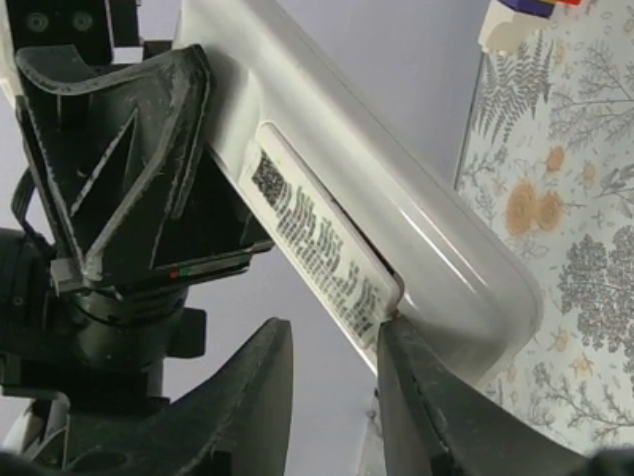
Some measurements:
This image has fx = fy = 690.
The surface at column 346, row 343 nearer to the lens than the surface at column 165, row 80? No
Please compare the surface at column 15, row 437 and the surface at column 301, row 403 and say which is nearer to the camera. surface at column 15, row 437
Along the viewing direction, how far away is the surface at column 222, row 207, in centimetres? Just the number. 23.3
